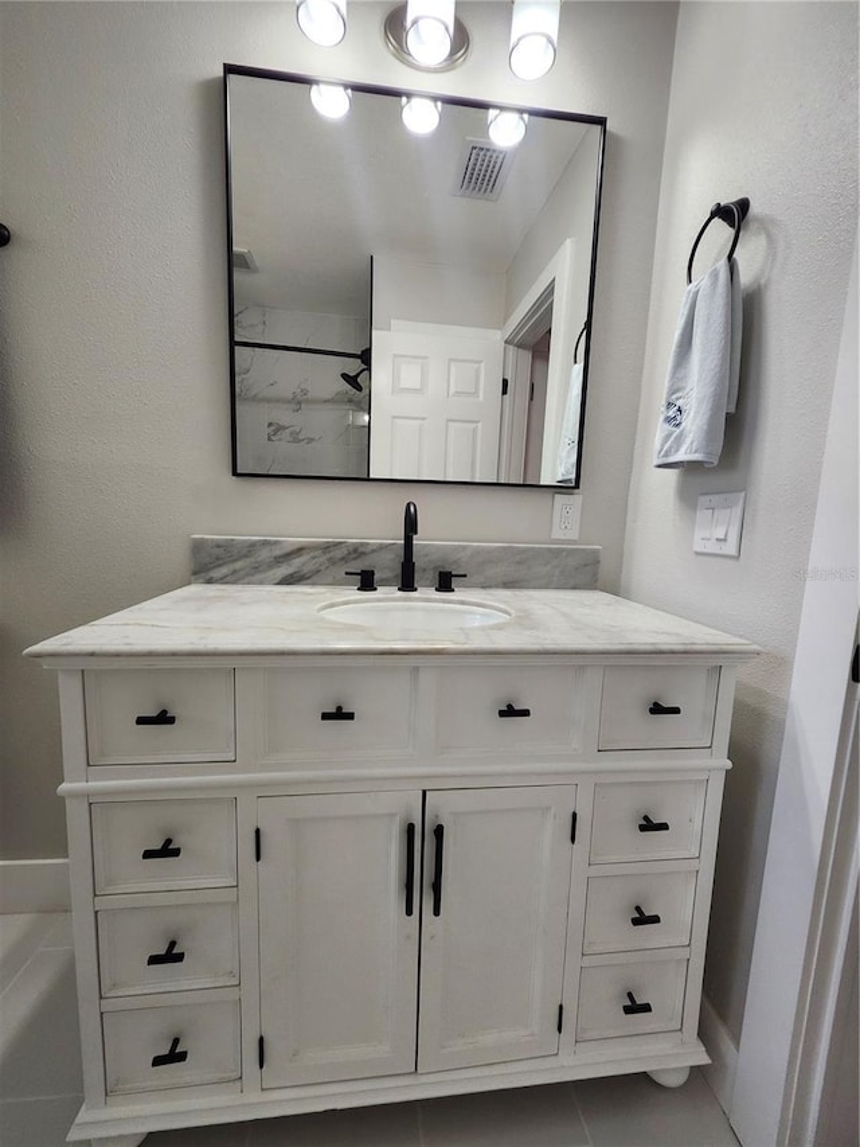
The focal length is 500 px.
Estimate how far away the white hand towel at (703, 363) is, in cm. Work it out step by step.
Opposite edges: (724, 258), (687, 466)
Physical span ≈ 40.9 cm
Span in the image = √((724 - 687)² + (466 - 258)²) = 211 px
Distance from the camera = focal length × physical span / span in the image = 500 × 40.9 / 211 = 96.9 cm
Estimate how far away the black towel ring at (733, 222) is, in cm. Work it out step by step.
Opposite edges: (719, 202), (690, 285)
Physical span ≈ 17.0 cm
Span in the image = √((719 - 690)² + (285 - 202)²) = 88 px
Distance from the camera = focal length × physical span / span in the image = 500 × 17.0 / 88 = 96.6 cm
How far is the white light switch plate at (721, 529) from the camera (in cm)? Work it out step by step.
Opposite edges: (718, 493), (718, 557)
Physical span ≈ 13.1 cm
Span in the image = 557 - 493 = 64 px
Distance from the camera = focal length × physical span / span in the image = 500 × 13.1 / 64 = 102.3 cm
